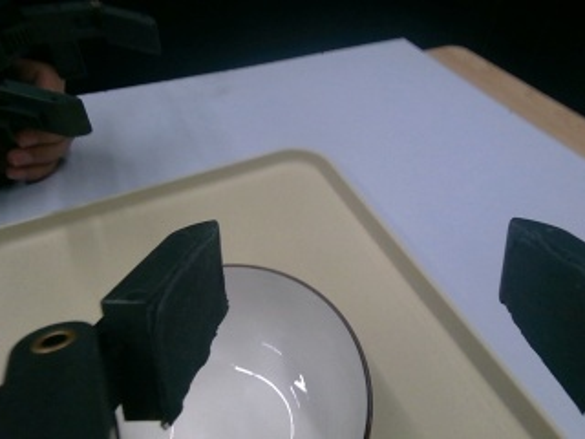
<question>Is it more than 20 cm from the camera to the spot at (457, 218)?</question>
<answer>Yes.</answer>
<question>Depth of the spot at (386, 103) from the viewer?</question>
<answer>41.3 cm.</answer>
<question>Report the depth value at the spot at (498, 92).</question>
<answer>46.8 cm.</answer>
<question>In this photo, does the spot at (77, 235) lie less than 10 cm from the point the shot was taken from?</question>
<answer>No.</answer>
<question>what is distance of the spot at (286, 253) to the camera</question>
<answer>27.2 cm.</answer>
